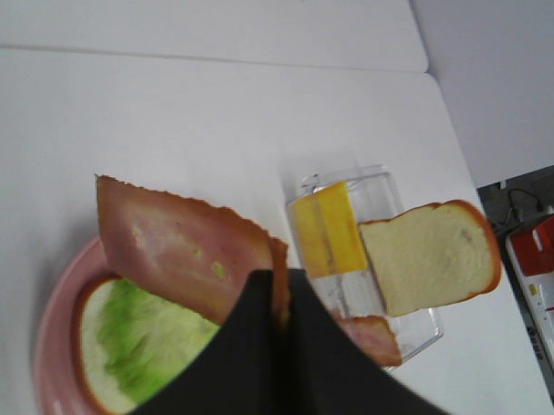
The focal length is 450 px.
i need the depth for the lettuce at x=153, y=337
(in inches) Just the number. 12.9
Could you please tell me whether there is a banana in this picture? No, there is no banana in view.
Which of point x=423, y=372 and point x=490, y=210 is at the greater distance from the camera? point x=490, y=210
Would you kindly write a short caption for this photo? A robot gripper assembles a sandwich on a white table, with more ingredients in a clear tray nearby.
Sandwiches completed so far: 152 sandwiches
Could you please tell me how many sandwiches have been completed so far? So far, 152 sandwiches have been completed.
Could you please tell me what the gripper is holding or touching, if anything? The gripper appears to be holding a thin, reddish-brown slice that looks like ham or bacon.
